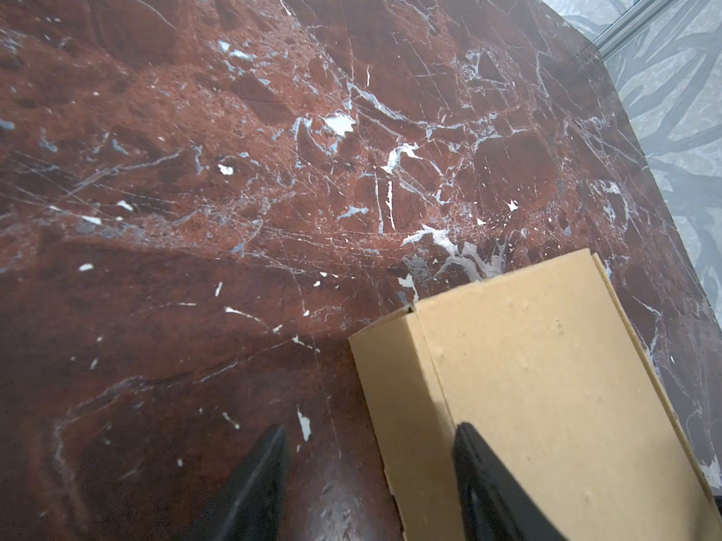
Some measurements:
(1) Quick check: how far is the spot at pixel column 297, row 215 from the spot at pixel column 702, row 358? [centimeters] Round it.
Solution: About 49 cm, straight-line.
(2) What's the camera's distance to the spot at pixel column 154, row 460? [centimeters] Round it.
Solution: About 10 cm from the camera.
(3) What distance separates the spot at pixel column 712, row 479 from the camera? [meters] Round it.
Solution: Its depth is about 0.27 m.
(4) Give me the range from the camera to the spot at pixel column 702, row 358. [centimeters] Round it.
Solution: The camera is 34 cm from the spot at pixel column 702, row 358.
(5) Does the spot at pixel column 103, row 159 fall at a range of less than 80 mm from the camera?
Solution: nope
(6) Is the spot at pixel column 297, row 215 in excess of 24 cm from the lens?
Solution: nope
